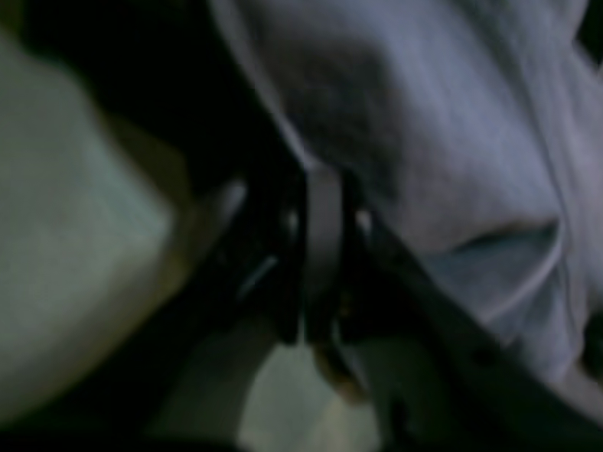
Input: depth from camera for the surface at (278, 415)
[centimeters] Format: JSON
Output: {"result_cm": 15.8}
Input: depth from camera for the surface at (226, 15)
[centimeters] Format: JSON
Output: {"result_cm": 11.4}
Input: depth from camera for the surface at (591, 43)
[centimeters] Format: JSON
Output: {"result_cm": 16.2}
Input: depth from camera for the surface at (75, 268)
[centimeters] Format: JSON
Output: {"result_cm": 13.6}
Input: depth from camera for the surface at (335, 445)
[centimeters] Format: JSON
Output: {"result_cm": 16.6}
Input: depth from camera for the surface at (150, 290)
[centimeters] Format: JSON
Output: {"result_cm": 14.3}
